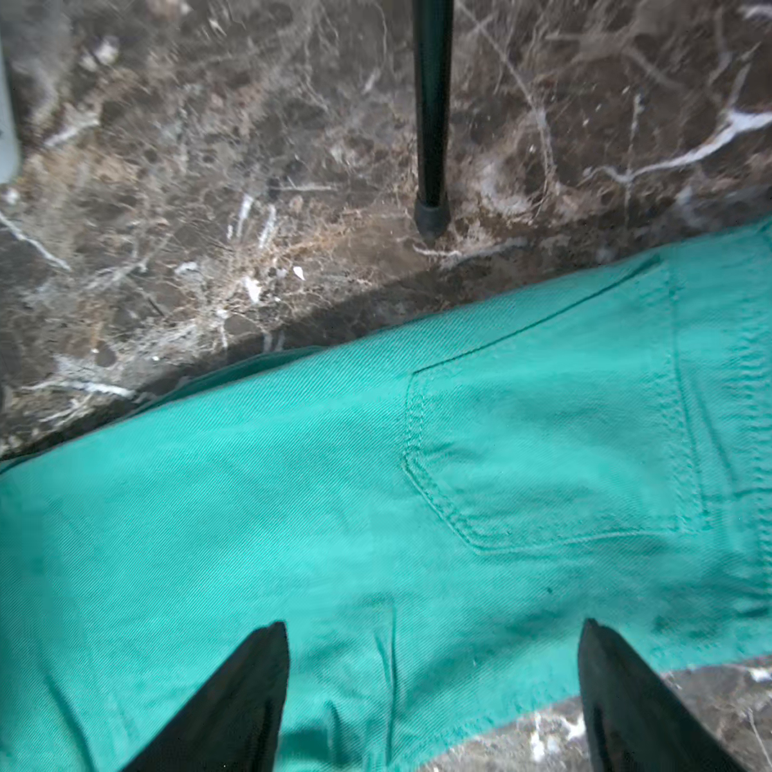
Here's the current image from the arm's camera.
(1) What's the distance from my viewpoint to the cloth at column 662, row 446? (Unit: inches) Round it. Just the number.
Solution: 8
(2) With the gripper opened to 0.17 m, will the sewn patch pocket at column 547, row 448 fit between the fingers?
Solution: yes
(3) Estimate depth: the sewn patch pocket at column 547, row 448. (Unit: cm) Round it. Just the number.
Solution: 22
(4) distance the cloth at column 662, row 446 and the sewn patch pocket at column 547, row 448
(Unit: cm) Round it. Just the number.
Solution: 5
